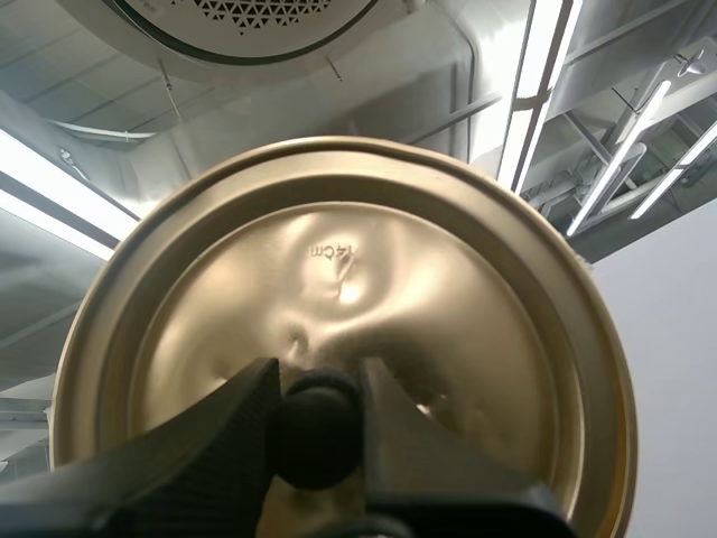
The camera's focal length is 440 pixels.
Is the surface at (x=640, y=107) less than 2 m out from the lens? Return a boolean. False
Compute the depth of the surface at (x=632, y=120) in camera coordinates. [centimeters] Somewhere near 286.7 cm.
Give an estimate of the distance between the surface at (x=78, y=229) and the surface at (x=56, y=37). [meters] Around 0.712 m.
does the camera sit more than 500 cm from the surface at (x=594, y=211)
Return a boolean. False
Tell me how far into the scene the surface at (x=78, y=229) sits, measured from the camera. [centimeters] 100.2 cm, roughly.
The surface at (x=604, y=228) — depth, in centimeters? Roughly 402.9 cm from the viewpoint.
